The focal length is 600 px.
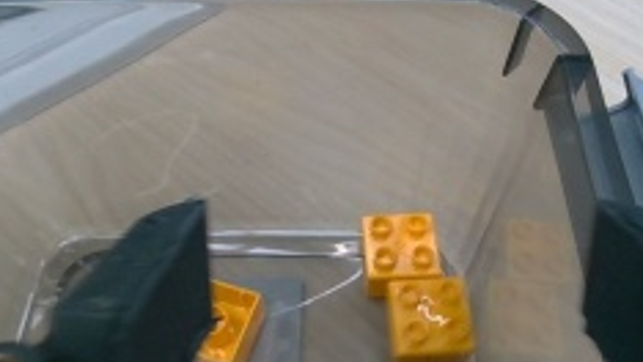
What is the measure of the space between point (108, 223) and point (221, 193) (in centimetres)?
6.2

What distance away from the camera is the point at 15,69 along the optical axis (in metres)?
0.22

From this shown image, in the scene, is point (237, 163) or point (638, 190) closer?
point (638, 190)

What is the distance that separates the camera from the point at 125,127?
0.24 meters

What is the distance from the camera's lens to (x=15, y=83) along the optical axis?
225 millimetres

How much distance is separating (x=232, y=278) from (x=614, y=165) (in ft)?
0.58

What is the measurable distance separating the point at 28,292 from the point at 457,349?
0.635 feet

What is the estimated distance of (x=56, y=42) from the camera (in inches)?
8.37

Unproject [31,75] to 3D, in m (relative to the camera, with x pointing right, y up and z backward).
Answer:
(-0.105, 0.038, -0.223)

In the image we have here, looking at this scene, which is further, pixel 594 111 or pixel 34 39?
pixel 34 39

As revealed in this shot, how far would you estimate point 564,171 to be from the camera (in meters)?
0.17

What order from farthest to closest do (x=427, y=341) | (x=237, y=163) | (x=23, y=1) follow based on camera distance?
(x=237, y=163) → (x=427, y=341) → (x=23, y=1)

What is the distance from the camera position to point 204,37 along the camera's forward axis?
0.691 feet

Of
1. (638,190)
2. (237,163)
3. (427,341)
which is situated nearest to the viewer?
(638,190)

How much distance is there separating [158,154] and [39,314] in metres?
0.09

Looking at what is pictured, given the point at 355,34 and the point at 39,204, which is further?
the point at 39,204

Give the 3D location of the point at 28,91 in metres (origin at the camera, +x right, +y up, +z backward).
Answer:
(-0.109, 0.033, -0.229)

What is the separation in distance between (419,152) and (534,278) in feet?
0.26

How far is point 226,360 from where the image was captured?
23.0cm

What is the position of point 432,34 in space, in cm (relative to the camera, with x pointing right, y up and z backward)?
(3.8, 4.9, -20.1)

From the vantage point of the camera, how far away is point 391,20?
7.86 inches

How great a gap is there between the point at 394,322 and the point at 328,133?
0.267 ft

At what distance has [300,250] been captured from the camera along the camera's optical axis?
0.926 ft
